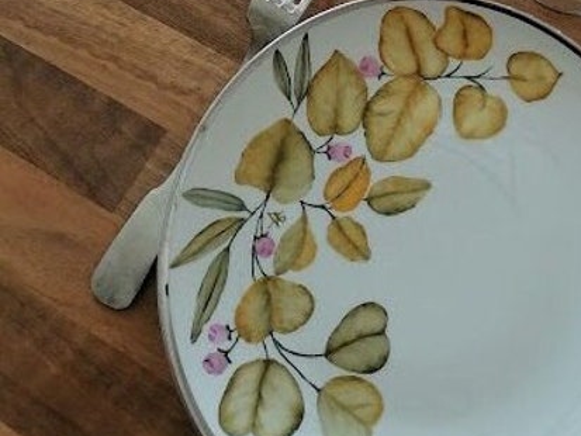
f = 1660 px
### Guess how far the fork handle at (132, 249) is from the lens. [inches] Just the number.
29.1

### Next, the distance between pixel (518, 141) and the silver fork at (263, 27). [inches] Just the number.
5.2

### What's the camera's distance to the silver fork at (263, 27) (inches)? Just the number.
30.8

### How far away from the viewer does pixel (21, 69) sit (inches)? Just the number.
31.3

